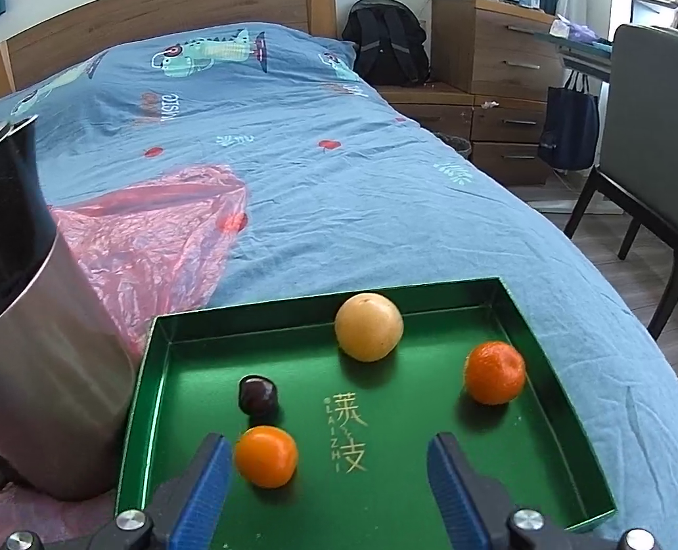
The distance from the dark plum at [257, 393] to the bed at [341, 190] is 35 cm.
The range from the camera to the bed at [341, 190] is 54 cm.
Subtracting the depth of the green tray at [570, 420] from that of the surface at [439, 104] gives 125 cm.
